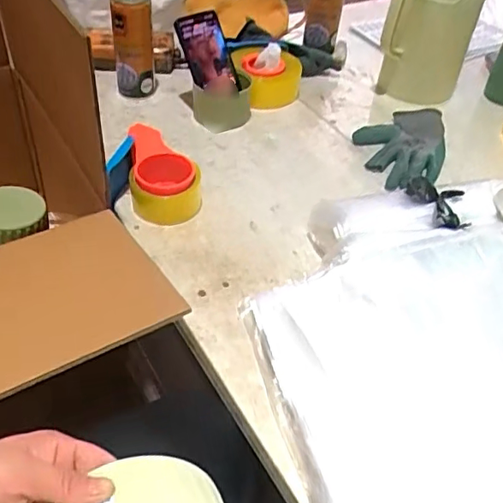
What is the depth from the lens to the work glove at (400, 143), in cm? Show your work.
Opposite edges: (352, 142), (445, 142)
Physical size across the view ≈ 14.5 cm
Size in pixels = 445 - 352 = 93 px
Focal length ≈ 550 px
Distance from the camera = focal length · physical size / size in pixels = 550 · 14.5 / 93 = 85.8 cm
